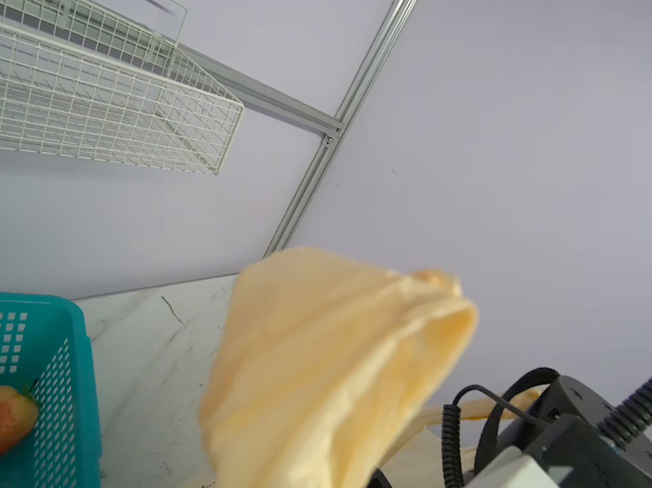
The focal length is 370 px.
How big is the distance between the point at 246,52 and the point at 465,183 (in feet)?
1.492

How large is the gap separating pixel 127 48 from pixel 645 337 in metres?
0.846

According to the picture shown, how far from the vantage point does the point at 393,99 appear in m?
0.794

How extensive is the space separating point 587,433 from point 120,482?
0.487 metres

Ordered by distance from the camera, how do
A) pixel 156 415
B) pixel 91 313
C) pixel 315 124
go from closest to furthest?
1. pixel 156 415
2. pixel 91 313
3. pixel 315 124

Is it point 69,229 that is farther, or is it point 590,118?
point 590,118

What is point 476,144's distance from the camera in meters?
0.712

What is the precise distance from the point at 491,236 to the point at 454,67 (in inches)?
12.50

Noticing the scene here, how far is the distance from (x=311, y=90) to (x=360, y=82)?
0.453 ft

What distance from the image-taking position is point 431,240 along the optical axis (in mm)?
765

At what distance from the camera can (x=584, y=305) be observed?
2.071 feet

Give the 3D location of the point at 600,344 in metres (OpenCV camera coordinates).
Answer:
(0.474, 0.163, 0.622)

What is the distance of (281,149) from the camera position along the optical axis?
772mm

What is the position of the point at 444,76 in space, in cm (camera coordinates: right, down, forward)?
(23.5, -30.9, 73.7)

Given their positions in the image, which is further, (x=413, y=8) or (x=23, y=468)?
(x=413, y=8)

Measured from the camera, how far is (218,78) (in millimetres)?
536

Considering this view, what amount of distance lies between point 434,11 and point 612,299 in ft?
1.964

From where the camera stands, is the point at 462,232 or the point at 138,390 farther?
the point at 462,232

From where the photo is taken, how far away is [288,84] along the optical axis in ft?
2.204

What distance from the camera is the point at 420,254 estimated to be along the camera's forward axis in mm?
778

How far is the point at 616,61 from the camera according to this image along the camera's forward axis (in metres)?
0.597

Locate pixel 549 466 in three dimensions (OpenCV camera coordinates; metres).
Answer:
(0.062, 0.058, 0.098)

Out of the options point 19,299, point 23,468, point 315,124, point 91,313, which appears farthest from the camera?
point 315,124
